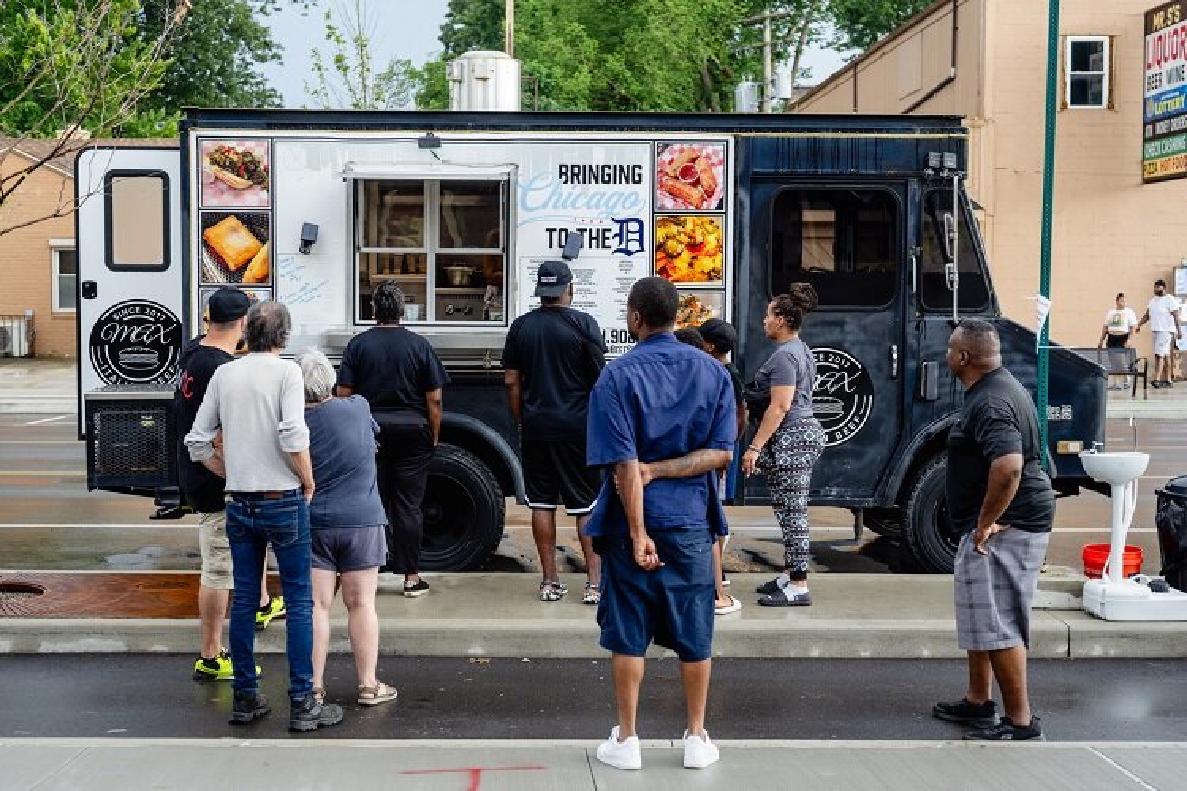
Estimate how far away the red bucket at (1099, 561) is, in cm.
885.9
